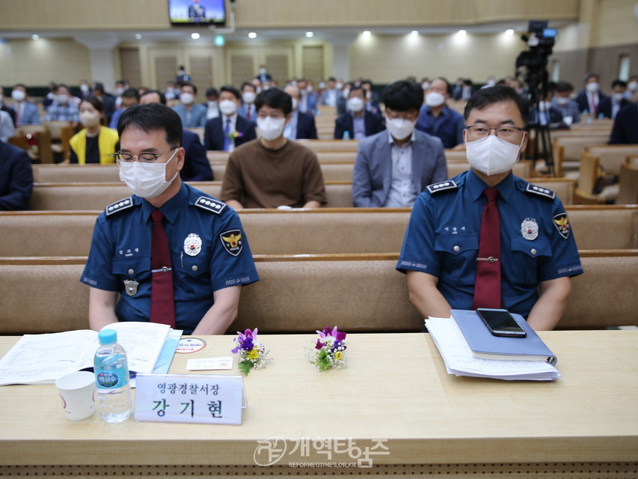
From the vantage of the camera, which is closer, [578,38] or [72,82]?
[578,38]

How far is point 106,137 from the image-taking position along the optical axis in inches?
179

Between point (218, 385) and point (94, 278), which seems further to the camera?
point (94, 278)

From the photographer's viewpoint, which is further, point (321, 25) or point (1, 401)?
point (321, 25)

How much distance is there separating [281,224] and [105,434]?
1704 millimetres

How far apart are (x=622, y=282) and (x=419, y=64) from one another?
17.6m

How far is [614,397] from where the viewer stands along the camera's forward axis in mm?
1227

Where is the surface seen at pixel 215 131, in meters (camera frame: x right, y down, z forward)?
(-1.08, -1.12, 5.19)

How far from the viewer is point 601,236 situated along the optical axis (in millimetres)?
2756

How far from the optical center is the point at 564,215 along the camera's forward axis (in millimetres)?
1896

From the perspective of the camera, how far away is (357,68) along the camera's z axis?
1836cm

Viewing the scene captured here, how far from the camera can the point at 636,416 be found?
1.15 m

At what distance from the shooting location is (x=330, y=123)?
933cm

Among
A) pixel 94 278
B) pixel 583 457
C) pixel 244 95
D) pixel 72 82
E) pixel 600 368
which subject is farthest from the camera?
pixel 72 82

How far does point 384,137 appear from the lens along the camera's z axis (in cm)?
328

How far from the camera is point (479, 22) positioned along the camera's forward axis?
14.4 meters

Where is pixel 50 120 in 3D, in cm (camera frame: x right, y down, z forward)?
(-595, -264, 1104)

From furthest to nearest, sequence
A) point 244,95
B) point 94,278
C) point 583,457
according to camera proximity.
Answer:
point 244,95 → point 94,278 → point 583,457

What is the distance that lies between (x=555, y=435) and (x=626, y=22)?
14757 millimetres

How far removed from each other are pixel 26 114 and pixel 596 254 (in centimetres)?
1101

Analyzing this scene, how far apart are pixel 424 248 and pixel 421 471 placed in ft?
2.99

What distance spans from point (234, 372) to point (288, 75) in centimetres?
1826

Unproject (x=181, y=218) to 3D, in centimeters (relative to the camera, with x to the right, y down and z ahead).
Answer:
(-50, -8, 183)
